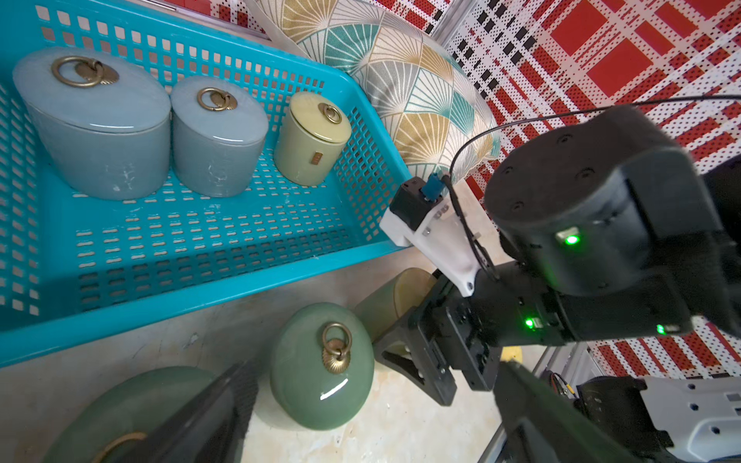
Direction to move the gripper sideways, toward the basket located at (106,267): left.
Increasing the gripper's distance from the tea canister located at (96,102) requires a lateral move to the right.
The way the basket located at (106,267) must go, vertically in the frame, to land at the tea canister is up.
